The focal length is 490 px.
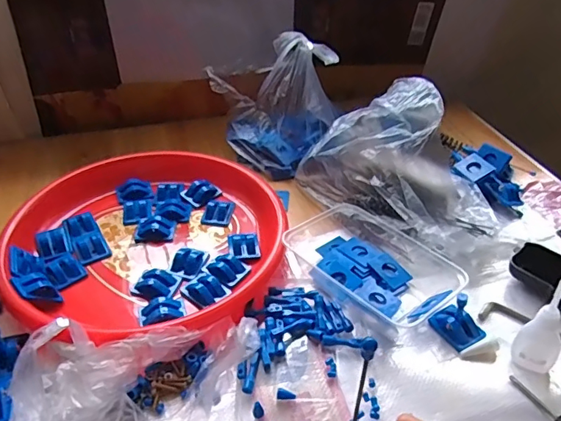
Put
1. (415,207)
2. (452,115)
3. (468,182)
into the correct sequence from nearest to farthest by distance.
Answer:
1. (415,207)
2. (468,182)
3. (452,115)

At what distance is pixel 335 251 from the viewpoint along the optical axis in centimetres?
54.0

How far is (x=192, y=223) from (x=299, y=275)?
0.495 ft

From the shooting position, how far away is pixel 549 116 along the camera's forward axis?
1134mm

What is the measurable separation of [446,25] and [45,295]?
0.698 metres

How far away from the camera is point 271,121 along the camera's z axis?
676 millimetres

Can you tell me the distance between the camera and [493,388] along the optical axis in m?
0.423

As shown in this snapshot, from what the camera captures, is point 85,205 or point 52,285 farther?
point 85,205

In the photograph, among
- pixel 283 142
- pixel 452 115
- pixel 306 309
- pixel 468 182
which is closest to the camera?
pixel 306 309

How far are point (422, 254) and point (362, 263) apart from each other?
0.069 m

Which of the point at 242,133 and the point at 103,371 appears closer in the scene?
the point at 103,371

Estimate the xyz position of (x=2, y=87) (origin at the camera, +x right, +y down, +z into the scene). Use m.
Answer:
(-0.399, -0.177, 0.706)

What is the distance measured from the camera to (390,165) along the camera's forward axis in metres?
0.666

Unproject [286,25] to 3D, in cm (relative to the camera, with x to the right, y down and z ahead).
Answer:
(1.0, -29.7, 78.8)

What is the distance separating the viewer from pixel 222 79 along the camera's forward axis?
0.700 metres

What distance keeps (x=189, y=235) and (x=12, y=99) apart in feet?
1.249

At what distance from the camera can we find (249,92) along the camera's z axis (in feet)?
2.342

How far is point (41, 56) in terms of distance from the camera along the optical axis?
72.9 cm

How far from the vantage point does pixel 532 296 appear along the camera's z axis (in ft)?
1.628

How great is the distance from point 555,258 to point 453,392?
0.203m

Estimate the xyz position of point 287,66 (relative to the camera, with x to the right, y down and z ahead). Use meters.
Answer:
(0.009, -0.190, 0.648)

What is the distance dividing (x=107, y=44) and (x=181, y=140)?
0.182 m

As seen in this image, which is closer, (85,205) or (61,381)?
(61,381)
